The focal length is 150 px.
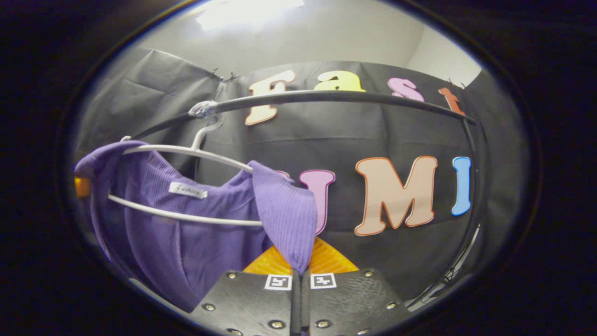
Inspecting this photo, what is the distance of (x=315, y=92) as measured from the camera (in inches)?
6.83

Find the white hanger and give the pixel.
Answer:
(186, 151)

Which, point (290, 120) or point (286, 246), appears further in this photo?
point (290, 120)

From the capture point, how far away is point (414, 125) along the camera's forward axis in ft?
1.474

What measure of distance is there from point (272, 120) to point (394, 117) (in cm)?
51.3

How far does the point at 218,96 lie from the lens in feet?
2.458

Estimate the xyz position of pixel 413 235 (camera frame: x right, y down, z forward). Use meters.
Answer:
(0.416, 0.265, 0.380)

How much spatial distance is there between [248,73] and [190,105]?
0.482 m

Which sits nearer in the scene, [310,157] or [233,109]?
[233,109]

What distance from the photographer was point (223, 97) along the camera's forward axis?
0.739 m

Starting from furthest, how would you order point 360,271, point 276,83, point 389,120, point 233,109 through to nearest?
point 276,83
point 389,120
point 233,109
point 360,271

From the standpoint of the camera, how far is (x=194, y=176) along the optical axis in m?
0.587

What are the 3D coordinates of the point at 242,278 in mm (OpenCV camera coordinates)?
(-32, 69, 59)

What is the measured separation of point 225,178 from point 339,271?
1.959ft

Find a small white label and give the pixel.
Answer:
(187, 190)

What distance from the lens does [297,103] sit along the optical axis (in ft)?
1.935

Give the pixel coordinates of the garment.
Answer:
(186, 234)

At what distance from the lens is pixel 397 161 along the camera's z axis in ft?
1.429

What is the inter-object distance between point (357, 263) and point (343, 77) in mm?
928

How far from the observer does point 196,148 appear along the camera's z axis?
16.4cm

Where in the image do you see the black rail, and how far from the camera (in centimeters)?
[336,97], 17.3 centimeters
